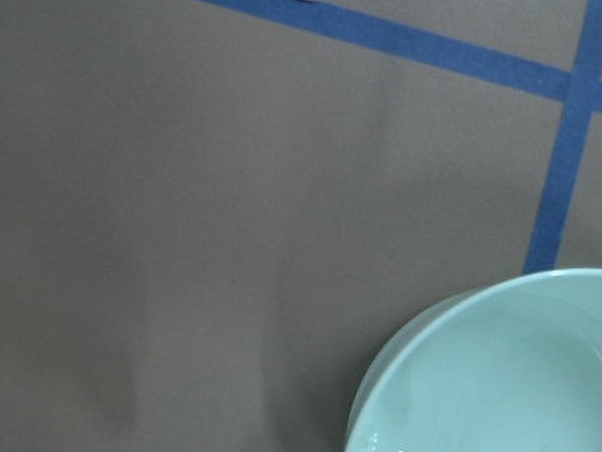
Seen from the camera, the point at 67,252 lies at a depth of 180 mm.
Seen from the camera, the point at 513,351 lies at a depth of 190 mm.
Seen from the camera, the point at 272,308 lies at a depth of 187 mm.
Seen from the camera, the point at 253,324 lies at a depth of 187 mm.
